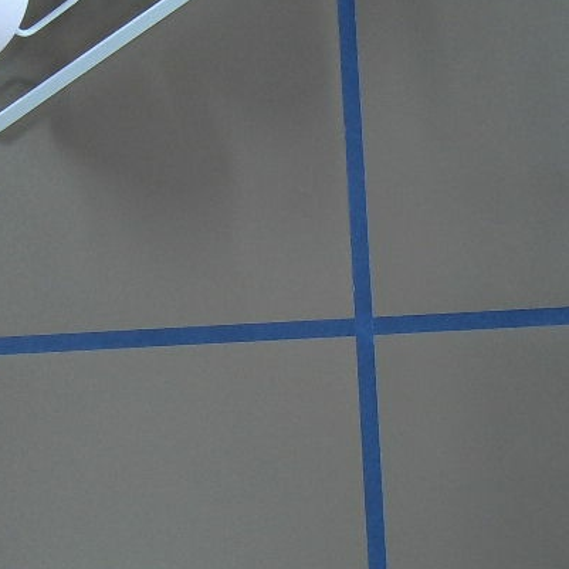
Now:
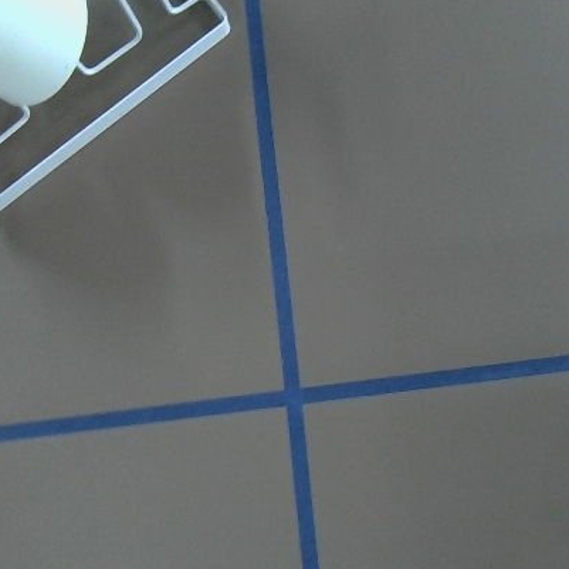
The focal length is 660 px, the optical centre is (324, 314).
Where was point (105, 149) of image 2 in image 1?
[167, 37]
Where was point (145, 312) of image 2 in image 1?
[203, 224]
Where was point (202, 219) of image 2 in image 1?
[272, 123]
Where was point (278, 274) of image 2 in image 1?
[354, 190]
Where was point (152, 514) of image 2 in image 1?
[202, 445]
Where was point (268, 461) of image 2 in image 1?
[332, 396]
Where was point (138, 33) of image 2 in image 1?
out of view
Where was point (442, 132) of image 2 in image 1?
[547, 41]
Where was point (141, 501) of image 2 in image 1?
[190, 430]
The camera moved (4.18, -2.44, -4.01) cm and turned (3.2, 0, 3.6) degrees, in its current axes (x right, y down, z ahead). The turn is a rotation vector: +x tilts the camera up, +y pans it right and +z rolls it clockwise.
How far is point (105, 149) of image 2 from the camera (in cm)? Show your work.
Match in image 1: (167, 37)
Lens distortion: small
Corrected for the turn = (167, 37) rotated by (-3.2, 0, -3.6) degrees = (155, 89)
Parallax in y = 89 - 149 = -60 px
Pixels from centre = 89 - 314 = -225 px
Depth = (focal length * move down - pixels from centre * move ahead) / parallax = (660 * (-2.44) - (-225) * (-4.01)) / (-60) = (-1610.4 - 902.25) / (-60) = -2512.65 / (-60) = 41.9 cm
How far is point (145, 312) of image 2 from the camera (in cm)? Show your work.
Match in image 1: (203, 224)
Lens distortion: small
Corrected for the turn = (203, 224) rotated by (-3.2, 0, -3.6) degrees = (199, 269)
Parallax in x = 199 - 145 = 54 px
Pixels from centre = 199 - 324 = -125 px
Depth = (focal length * move right - pixels from centre * move ahead) / parallax = (660 * 4.18 - (-125) * (-4.01)) / 54 = (2758.8 - 501.25) / 54 = 2257.55 / 54 = 41.8 cm
